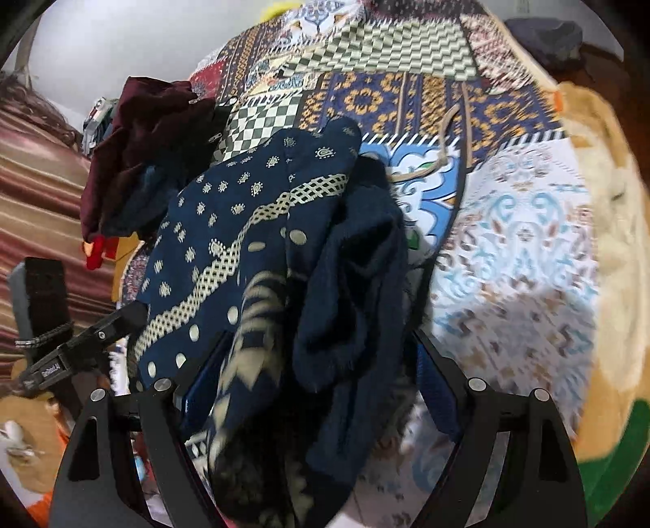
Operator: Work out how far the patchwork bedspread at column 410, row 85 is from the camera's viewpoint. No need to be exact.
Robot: 20 cm
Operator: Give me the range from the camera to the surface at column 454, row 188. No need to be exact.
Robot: 16 cm
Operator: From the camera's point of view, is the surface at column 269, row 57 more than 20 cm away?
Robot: yes
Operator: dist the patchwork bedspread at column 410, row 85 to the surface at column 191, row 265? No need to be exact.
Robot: 27 cm
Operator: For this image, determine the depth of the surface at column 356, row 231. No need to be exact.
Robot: 11 cm
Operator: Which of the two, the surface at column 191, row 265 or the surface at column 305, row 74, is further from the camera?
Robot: the surface at column 305, row 74
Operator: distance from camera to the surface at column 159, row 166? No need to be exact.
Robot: 26 cm
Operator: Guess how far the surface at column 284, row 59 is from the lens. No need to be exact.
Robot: 34 cm
